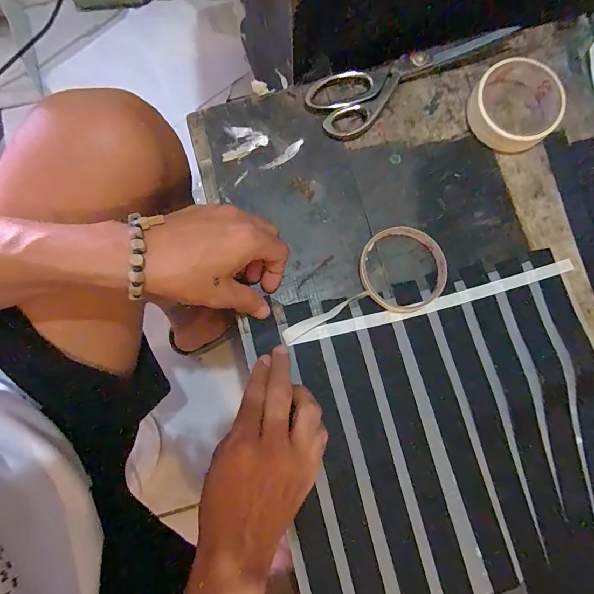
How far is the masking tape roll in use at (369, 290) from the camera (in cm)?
35.1
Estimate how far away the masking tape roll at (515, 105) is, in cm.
38.0
